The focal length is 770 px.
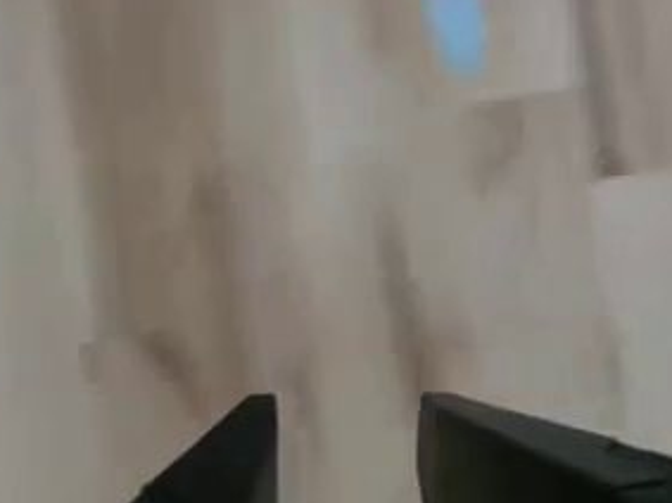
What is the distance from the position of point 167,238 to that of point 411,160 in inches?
3.33

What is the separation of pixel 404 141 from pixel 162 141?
0.263 ft

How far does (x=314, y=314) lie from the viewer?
25.4cm

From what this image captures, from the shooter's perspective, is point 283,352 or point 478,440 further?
point 283,352

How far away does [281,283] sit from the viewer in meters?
0.25

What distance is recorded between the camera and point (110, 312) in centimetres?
25.4

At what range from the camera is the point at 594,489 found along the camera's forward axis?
0.218ft

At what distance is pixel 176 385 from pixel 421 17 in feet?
0.48

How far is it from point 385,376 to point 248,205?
7.2 cm

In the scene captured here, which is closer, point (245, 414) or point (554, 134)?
point (245, 414)

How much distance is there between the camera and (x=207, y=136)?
0.839 ft

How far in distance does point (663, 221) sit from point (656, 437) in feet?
0.23

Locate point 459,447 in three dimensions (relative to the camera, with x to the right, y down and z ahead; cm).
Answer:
(1.4, 2.3, 9.0)

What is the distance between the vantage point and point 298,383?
9.95 inches

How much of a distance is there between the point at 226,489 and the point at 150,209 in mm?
194

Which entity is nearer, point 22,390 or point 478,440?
point 478,440

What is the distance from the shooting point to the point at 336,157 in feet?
0.84

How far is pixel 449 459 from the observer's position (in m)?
0.09

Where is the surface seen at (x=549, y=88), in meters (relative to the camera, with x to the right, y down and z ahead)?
(0.068, -0.052, 0.256)

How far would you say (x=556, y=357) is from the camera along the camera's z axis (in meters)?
0.25

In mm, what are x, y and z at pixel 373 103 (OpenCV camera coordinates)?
(12, -48, 256)
